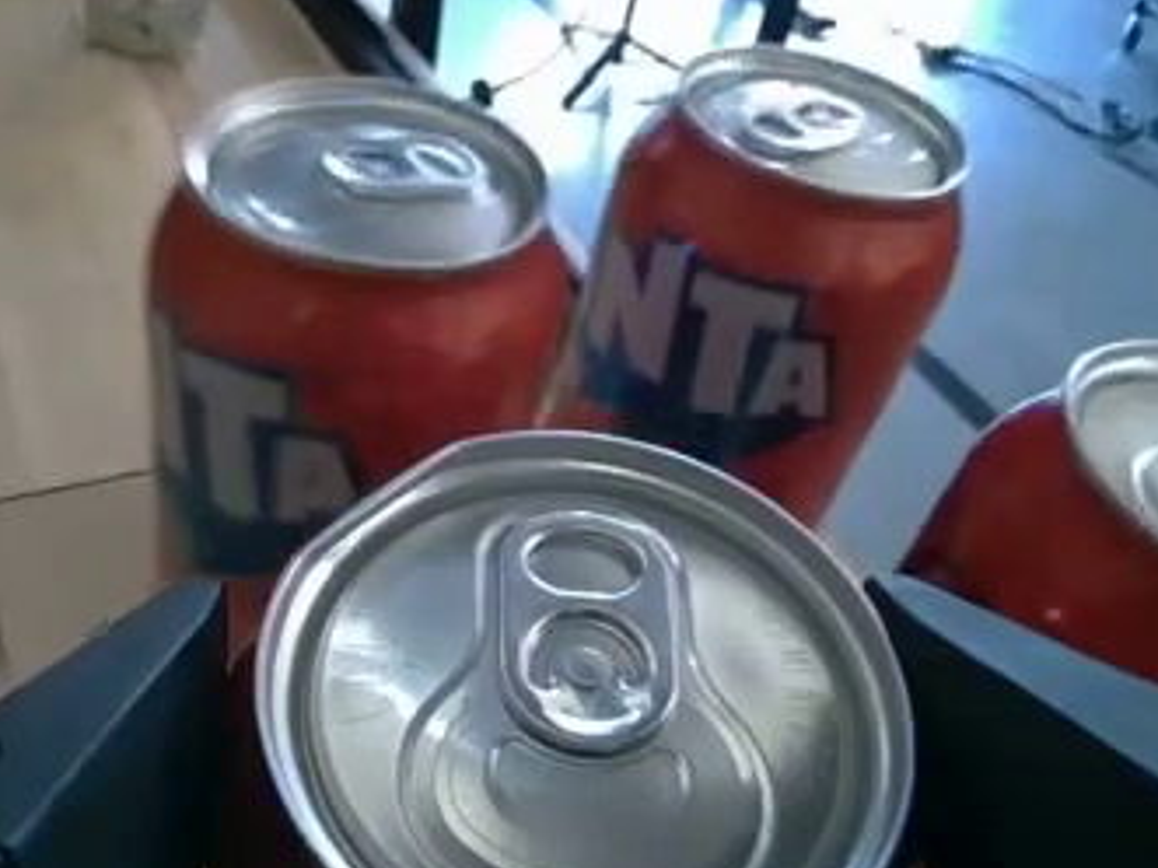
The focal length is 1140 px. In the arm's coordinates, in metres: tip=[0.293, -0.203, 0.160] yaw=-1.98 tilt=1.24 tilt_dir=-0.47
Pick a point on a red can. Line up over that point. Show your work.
Red can: pixel (572, 687)
Spot straight below the gripper: (575, 622)
Error right in the image ~ -0.004 m
Error up in the image ~ -0.016 m
Image right, in the arm's axes = (cos(yaw), sin(yaw)) = (cos(-1.98), sin(-1.98)) = (-0.398, -0.917)
Image up, in the arm's axes = (-sin(yaw), cos(yaw)) = (0.917, -0.398)
Move = error right * image right + error up * image up = -0.004 * (-0.398, -0.917) + (-0.016) * (0.917, -0.398) = (-0.013, 0.010) m
Target = tip + move = (0.293, -0.203) + (-0.013, 0.010) = (0.280, -0.193) m
Distance to move = sqrt((-0.013)**2 + 0.010**2) = 0.016 m
Lined up before moving (within 0.02 m)? 0.016 < 0.02, so yes
